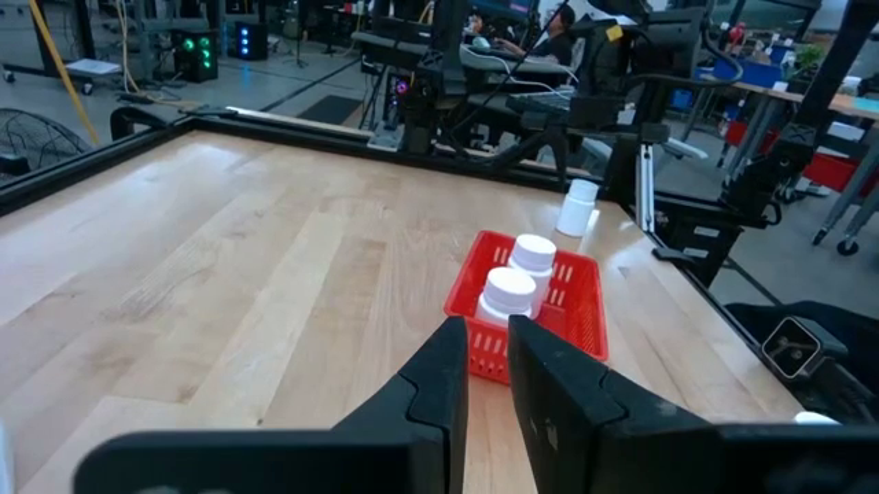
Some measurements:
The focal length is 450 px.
Tell me the sideways distance I'd have to cover to line up with the basket located at (x=572, y=313). Give it in mm. Roughly is fine.
right by 104mm
How far forward along the tool axis does the basket located at (x=572, y=313) sit relative to the gripper's fingertips (mm)? Roughly is fine.
approximately 260mm
